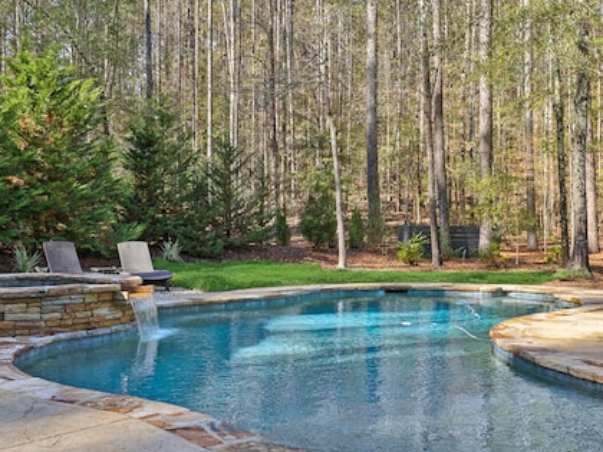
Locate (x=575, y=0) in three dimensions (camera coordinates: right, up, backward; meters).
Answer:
(4.99, 4.12, -11.60)

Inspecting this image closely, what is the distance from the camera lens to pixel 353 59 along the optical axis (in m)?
32.9

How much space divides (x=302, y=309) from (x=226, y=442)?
6890 millimetres

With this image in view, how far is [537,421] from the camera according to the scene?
4488 millimetres

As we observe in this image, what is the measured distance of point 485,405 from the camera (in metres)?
4.90

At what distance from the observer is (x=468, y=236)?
1766 centimetres

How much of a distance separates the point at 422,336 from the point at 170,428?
510cm

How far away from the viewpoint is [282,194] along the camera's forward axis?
2582cm

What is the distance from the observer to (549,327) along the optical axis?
23.7 ft

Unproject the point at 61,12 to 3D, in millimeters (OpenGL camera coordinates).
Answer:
(-7606, 6764, -19865)

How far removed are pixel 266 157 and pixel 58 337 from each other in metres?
24.4

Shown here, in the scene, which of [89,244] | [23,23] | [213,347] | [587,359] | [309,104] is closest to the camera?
[587,359]

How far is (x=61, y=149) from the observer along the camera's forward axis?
493 inches

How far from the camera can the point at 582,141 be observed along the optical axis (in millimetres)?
12389

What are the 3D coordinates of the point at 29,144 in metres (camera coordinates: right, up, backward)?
(-5.36, 1.61, -12.36)

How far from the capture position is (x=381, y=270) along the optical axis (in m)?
14.4

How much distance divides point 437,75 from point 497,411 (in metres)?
11.8

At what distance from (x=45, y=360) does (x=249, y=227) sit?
11.1 m

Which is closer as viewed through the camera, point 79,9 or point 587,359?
point 587,359

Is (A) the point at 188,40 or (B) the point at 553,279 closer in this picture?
(B) the point at 553,279

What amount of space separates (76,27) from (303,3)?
14395 millimetres

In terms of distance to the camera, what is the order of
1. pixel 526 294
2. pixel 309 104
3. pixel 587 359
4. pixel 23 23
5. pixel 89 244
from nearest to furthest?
pixel 587 359, pixel 526 294, pixel 89 244, pixel 23 23, pixel 309 104

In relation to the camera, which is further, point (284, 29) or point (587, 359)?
point (284, 29)
